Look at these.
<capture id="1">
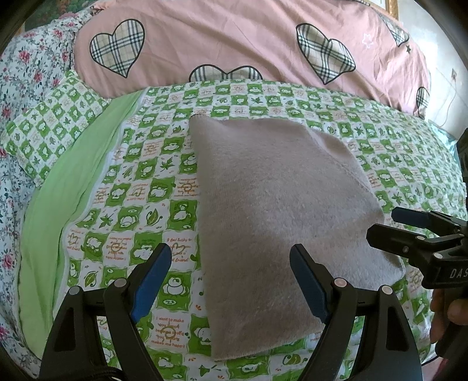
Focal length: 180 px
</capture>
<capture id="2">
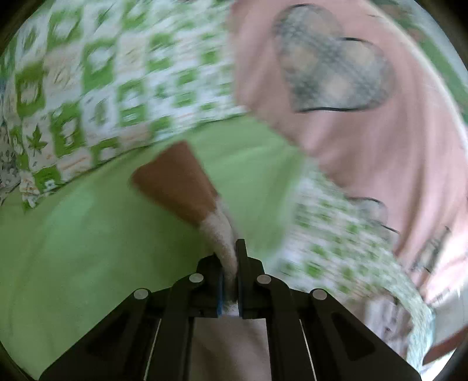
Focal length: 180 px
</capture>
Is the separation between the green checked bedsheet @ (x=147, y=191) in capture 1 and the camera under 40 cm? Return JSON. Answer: {"result": true}
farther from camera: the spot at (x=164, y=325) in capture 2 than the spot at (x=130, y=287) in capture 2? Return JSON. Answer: {"result": false}
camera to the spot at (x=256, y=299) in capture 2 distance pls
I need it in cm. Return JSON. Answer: {"result_cm": 7.0}
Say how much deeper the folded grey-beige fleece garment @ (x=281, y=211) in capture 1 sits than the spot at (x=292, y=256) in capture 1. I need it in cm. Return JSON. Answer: {"result_cm": 4.8}
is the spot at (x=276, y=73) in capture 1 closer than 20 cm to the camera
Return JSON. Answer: {"result": false}
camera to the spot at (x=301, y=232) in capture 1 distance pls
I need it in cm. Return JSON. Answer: {"result_cm": 15.0}
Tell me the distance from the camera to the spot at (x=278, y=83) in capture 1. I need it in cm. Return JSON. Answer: {"result_cm": 40.5}
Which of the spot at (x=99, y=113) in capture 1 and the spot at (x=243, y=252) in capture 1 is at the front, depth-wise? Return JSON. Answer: {"result": "spot at (x=243, y=252) in capture 1"}
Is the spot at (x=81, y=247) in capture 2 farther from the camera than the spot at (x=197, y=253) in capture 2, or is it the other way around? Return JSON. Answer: {"result": "spot at (x=197, y=253) in capture 2"}
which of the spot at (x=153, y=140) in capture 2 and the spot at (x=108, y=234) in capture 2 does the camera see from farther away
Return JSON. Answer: {"result": "spot at (x=153, y=140) in capture 2"}
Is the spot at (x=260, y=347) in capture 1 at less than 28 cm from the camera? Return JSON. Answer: {"result": true}
